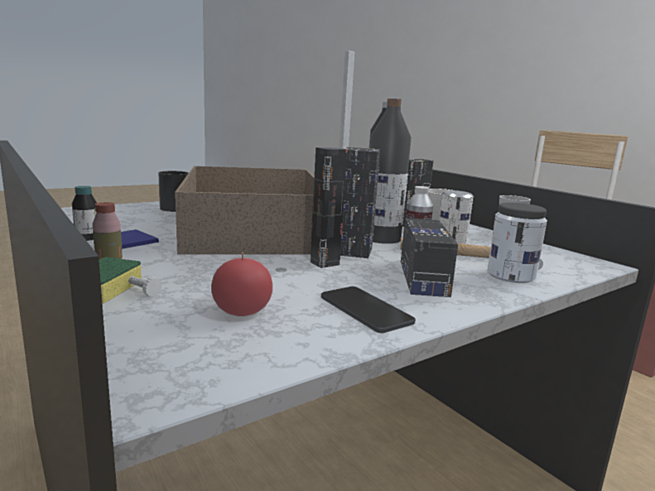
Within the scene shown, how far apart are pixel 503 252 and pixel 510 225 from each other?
5.2 cm

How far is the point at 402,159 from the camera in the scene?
1.022m

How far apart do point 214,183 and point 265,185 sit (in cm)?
13.4

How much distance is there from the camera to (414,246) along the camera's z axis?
0.764m

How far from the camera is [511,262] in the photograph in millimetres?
847

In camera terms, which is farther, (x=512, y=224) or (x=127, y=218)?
(x=127, y=218)

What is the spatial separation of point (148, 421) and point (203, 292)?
1.033 feet

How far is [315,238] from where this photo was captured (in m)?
0.879

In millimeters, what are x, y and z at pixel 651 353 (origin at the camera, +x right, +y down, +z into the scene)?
(1195, 397, 1767)

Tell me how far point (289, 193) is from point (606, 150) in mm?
1918

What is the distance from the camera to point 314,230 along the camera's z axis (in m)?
0.881

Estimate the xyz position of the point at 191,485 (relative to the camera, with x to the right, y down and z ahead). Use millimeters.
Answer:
(-329, 582, 1158)

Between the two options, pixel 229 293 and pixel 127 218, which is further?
pixel 127 218

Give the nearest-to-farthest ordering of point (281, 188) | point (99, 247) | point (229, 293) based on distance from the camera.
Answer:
point (229, 293)
point (99, 247)
point (281, 188)

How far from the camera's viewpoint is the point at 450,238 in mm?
776

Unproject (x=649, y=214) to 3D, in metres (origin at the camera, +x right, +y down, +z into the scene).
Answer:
(0.677, -0.066, 1.005)

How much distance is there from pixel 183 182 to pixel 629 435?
4.827 ft

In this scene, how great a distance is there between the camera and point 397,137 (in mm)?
1004

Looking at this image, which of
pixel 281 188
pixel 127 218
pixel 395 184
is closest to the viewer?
pixel 395 184

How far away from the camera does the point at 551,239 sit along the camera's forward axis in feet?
3.894

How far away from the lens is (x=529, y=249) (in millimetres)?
836

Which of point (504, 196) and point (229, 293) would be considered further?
point (504, 196)

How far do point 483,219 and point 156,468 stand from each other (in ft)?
3.555
